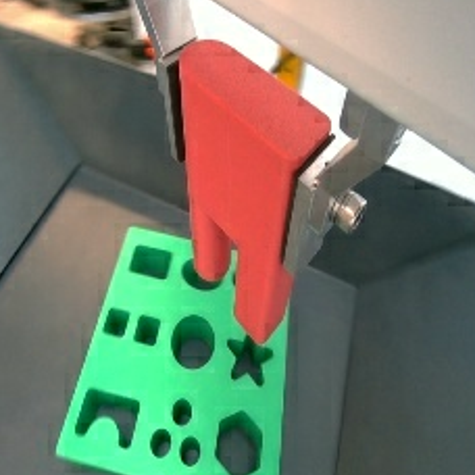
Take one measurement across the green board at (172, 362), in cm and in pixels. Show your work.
True size ≈ 22.7 cm
Edges: (92, 340), (282, 394)
Size in pixels = √((282 − 92)² + (394 − 340)²) = 198 px
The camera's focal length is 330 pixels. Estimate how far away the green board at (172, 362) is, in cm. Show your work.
Depth = focal length × true size ÷ size in pixels = 330 × 22.7 ÷ 198 = 37.8 cm
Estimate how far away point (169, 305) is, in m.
0.410
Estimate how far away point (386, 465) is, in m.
0.340
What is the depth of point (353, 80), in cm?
7.2
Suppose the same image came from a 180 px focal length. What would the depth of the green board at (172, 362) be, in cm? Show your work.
Depth = focal length × true size ÷ size in pixels = 180 × 22.7 ÷ 198 = 20.6 cm
